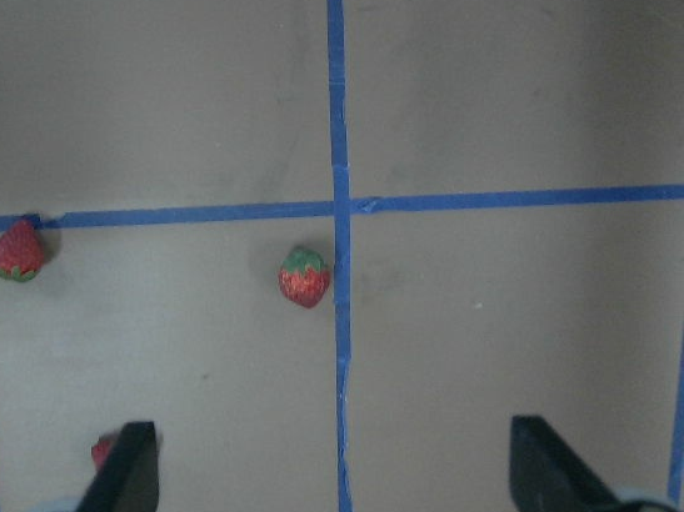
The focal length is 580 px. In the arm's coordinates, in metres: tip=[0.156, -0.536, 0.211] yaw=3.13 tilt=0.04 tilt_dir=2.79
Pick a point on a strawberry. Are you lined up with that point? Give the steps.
Strawberry: pixel (304, 276)
Going straight down, the gripper lands at: (296, 283)
Gap right in the image ≈ 0.004 m
Gap up in the image ≈ 0.004 m
Image right, in the arm's axes = (cos(yaw), sin(yaw)) = (cos(3.13), sin(3.13)) = (-1.000, 0.012)
Image up, in the arm's axes = (-sin(yaw), cos(yaw)) = (-0.012, -1.000)
Move = gap right × image right + gap up × image up = 0.004 × (-1.000, 0.012) + 0.004 × (-0.012, -1.000) = (-0.004, -0.004) m
Goal = tip + move = (0.156, -0.536) + (-0.004, -0.004) = (0.152, -0.540) m
Length of the move = √((-0.004)² + (-0.004)²) = 0.006 m
Lined up (within 0.02 m)? 0.006 < 0.02, so yes
